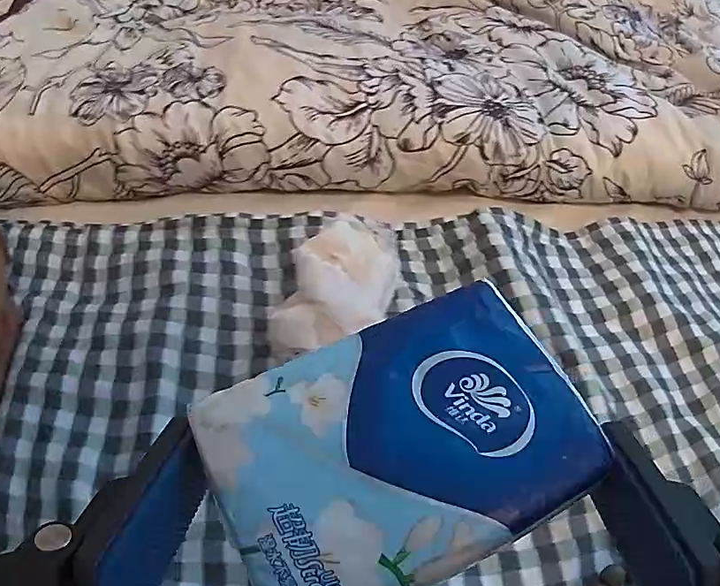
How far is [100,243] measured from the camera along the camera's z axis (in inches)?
12.56

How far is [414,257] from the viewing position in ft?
1.110

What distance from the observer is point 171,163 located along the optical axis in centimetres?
33.9

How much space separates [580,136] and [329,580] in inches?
14.83

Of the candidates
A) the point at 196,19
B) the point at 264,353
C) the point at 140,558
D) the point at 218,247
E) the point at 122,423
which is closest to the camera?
the point at 140,558

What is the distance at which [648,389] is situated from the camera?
272mm

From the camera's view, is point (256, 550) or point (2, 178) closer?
point (256, 550)

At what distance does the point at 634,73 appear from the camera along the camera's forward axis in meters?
0.424

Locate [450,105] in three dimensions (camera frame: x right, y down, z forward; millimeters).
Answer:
(61, -128, 353)

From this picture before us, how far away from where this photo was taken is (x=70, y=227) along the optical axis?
32.7cm

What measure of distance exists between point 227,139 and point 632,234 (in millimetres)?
287

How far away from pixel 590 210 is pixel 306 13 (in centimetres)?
29.8

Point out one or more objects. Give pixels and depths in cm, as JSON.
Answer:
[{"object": "blue tissue pack", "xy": [409, 461], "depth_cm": 8.5}]

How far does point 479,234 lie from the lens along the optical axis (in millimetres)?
329

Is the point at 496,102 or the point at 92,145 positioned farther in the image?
the point at 496,102

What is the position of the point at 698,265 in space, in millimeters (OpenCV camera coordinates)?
(255, -20, 355)

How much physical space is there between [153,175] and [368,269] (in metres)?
0.169

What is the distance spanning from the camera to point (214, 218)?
0.331 m
